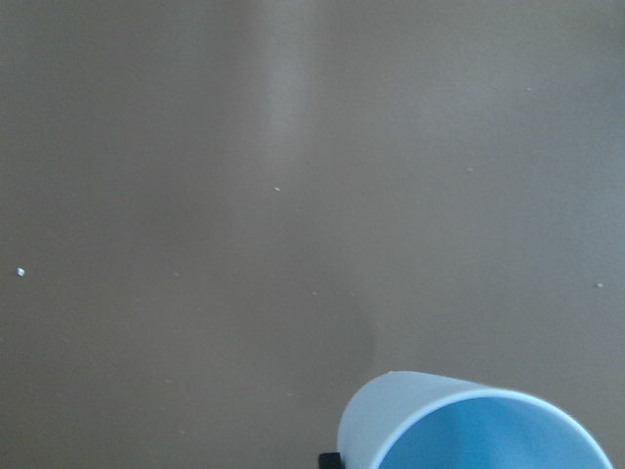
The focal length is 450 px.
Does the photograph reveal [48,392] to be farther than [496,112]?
No

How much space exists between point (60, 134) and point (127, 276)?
81 millimetres

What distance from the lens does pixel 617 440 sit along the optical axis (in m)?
0.266

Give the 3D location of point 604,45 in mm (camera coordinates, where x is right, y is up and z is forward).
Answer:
(192, 127, 298)

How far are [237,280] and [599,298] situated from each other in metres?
0.217

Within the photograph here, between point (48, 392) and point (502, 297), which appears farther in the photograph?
point (502, 297)

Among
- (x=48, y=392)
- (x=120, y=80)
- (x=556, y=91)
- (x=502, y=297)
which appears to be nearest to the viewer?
(x=48, y=392)

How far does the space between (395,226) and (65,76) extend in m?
0.194

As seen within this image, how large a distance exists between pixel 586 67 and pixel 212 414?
1.018ft

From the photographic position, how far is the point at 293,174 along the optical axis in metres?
0.252

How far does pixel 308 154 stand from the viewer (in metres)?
0.255

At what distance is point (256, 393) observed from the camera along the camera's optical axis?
0.769 feet

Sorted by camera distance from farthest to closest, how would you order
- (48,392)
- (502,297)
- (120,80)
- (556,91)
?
(556,91)
(502,297)
(120,80)
(48,392)

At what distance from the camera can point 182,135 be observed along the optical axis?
244 millimetres

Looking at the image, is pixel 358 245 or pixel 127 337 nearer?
pixel 127 337

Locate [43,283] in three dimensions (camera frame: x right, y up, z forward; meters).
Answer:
(-0.133, -0.023, 0.224)

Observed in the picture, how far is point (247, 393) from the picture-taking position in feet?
0.767

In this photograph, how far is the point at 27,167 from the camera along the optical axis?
0.229 metres

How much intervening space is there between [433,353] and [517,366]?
2.04 inches

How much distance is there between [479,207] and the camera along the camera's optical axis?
10.57 inches

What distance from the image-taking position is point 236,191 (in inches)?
9.67

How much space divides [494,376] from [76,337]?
0.224 metres

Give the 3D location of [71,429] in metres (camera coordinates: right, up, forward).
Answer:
(-0.116, -0.093, 0.218)
